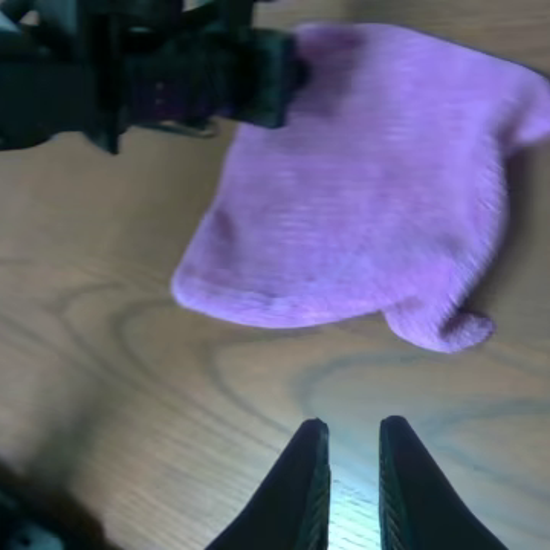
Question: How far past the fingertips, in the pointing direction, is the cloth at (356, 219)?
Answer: Something like 0.282 meters.

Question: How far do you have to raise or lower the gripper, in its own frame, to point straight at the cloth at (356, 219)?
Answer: It's 0.046 meters down.

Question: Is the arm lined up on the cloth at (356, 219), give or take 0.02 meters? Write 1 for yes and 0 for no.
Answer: 0

